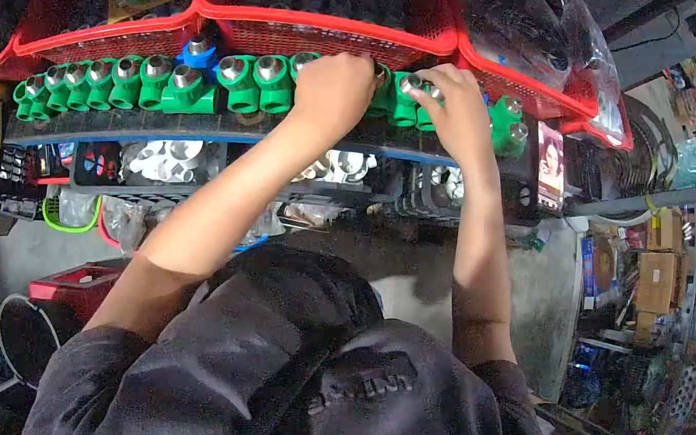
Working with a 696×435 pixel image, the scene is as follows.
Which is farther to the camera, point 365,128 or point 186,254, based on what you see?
point 365,128

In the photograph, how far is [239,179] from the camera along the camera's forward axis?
259 mm

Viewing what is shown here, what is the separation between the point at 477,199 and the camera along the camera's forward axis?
1.029 ft

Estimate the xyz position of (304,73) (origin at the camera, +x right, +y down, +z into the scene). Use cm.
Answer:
(-3.6, -13.1, 26.2)

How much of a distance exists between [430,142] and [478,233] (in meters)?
0.14

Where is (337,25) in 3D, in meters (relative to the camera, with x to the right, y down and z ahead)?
(-0.005, -0.179, 0.255)

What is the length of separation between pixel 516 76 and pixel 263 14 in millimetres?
281

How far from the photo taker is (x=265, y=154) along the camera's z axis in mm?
261

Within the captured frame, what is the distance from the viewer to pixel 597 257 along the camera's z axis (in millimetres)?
1612

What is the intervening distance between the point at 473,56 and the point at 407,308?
4.035 feet

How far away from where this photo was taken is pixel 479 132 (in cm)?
29.8

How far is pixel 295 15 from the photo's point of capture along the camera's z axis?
24.4 cm

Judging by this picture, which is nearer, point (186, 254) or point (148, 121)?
point (186, 254)

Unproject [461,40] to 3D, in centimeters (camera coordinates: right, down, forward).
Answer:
(13.2, -19.4, 29.5)

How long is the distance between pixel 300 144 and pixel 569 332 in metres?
2.27

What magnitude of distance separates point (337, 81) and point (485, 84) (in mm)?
255

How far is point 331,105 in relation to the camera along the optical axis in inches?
10.22

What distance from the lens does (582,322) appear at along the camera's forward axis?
1685 mm

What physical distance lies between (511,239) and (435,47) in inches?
33.92

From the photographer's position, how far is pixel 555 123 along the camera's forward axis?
0.46 meters
